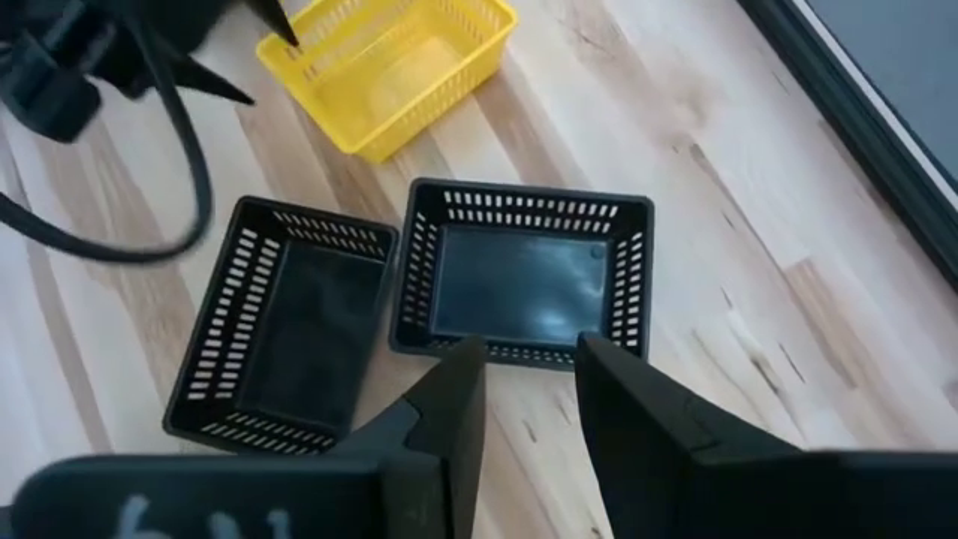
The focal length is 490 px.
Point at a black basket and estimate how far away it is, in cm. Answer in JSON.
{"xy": [285, 331], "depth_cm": 35.2}
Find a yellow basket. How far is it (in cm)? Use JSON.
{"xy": [394, 57], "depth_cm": 39.5}
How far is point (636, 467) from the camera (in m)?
0.07
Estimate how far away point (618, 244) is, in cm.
34.4
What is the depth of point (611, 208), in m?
0.32
